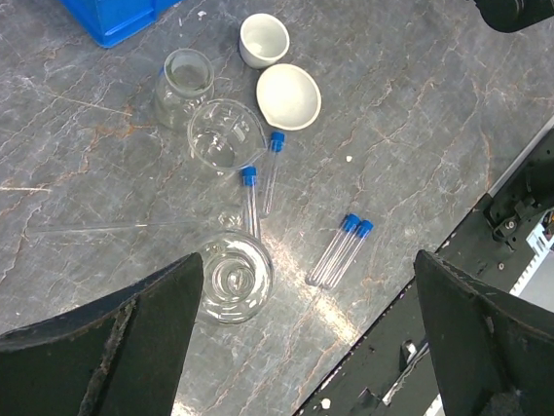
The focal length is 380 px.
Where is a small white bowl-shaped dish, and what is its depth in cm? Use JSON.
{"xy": [288, 93], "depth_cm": 37.4}
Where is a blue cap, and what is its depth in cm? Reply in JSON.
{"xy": [249, 172], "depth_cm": 35.9}
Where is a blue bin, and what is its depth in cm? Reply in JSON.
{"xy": [115, 7], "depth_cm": 28.7}
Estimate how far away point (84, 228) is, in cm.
30.8
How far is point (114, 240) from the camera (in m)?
0.316
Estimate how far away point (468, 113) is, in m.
0.490
